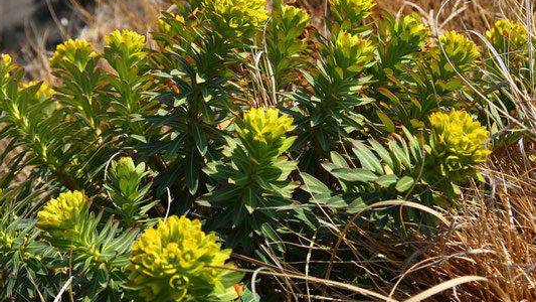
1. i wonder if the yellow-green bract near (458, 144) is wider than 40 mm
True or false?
true
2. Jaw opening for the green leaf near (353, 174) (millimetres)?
12 mm
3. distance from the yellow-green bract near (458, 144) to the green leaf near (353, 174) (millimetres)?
106 mm
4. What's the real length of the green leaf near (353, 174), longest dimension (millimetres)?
49 mm
